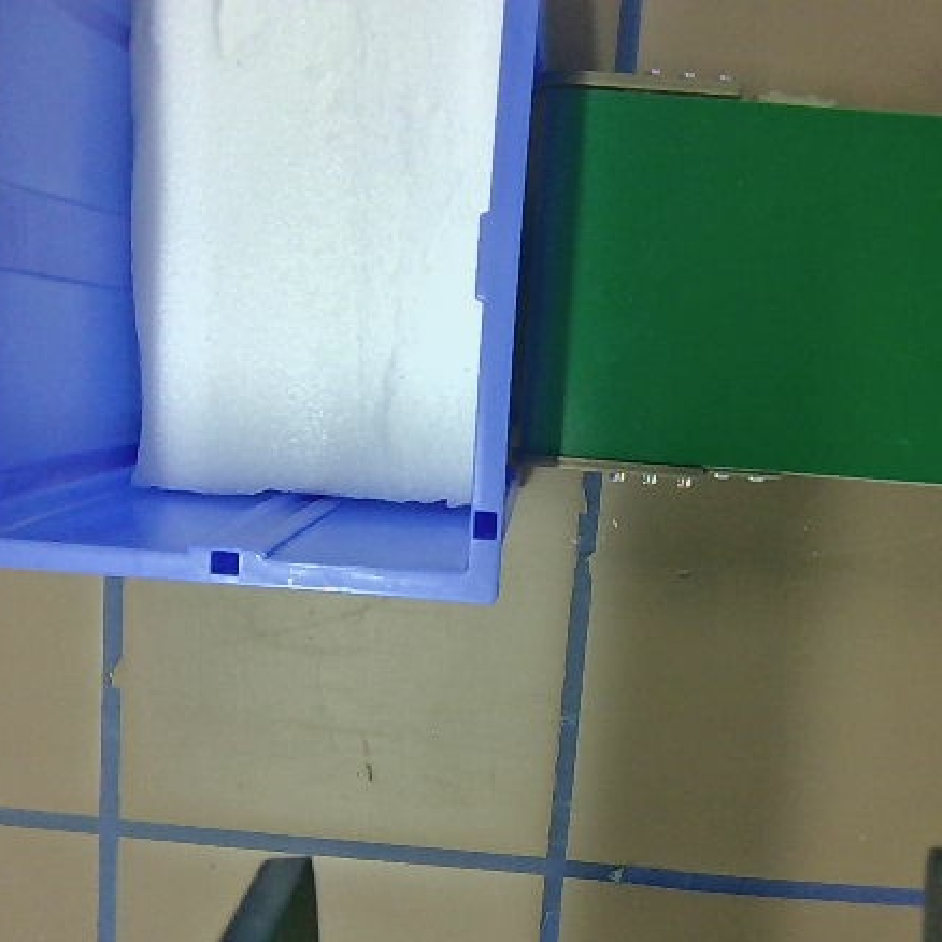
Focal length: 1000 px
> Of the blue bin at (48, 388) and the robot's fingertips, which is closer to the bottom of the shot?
the robot's fingertips
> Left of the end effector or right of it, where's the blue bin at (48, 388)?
left
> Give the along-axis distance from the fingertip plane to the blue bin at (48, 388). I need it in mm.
250
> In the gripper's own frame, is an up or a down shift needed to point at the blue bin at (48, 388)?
up
